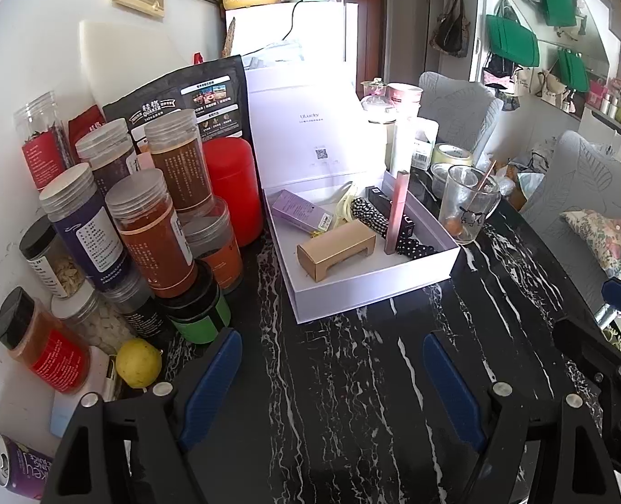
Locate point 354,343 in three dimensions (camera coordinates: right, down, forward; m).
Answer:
(0.049, 0.104, 0.304)

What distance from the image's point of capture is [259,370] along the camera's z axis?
28.4cm

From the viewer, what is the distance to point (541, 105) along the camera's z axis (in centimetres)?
146.5

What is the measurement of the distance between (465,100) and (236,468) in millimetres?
1027

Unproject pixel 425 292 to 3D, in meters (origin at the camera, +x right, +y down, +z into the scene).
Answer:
(0.154, 0.055, 0.349)

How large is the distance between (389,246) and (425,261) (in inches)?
3.05

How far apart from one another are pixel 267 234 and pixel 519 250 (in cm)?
44.5

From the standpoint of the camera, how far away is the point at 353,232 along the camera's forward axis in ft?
1.245

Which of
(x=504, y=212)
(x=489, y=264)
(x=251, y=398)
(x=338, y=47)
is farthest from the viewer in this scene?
(x=338, y=47)

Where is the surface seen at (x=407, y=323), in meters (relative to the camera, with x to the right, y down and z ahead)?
(0.117, 0.087, 0.318)

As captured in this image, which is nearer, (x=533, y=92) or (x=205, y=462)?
(x=205, y=462)

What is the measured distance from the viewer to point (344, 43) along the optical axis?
880 mm

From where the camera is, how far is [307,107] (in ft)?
1.591

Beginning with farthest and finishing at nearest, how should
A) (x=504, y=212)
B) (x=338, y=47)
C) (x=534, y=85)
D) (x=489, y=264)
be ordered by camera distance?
(x=534, y=85) → (x=338, y=47) → (x=504, y=212) → (x=489, y=264)

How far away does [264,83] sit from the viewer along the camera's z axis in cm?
47.1

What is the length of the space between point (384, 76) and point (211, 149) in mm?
3882

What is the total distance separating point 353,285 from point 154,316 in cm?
23.2

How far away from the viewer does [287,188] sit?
454mm

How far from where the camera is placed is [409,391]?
0.255 metres

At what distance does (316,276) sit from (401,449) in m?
0.230

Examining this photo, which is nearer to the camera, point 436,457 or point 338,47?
point 436,457

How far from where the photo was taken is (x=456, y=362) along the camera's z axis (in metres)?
0.084

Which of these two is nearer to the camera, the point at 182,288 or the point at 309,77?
the point at 182,288
